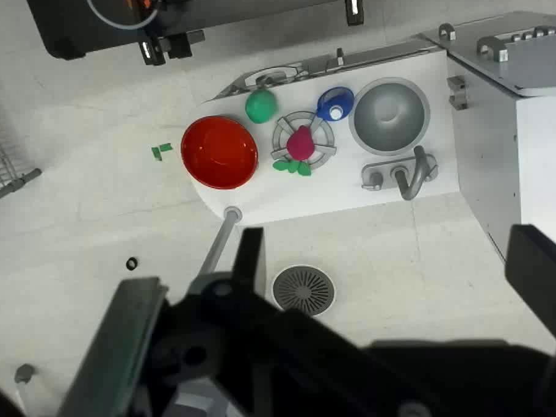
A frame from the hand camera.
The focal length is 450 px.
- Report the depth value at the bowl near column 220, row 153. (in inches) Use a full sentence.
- Looking through the camera, the bowl near column 220, row 153 is about 37.7 in away.
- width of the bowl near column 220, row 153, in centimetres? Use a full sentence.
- Side to side, the width of the bowl near column 220, row 153 is about 15.7 cm.
